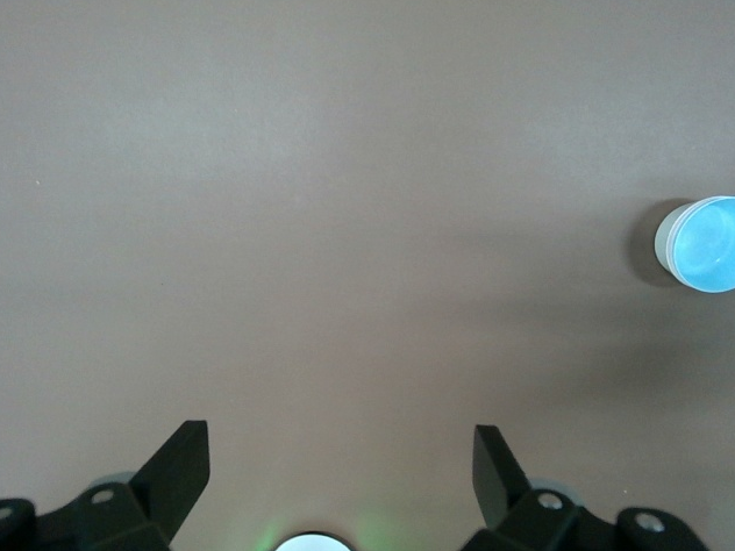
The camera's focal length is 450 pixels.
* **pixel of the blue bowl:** (703,243)
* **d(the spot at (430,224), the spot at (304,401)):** 31 cm
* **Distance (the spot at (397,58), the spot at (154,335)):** 50 cm
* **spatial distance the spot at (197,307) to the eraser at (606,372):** No eraser in this image
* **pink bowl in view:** No
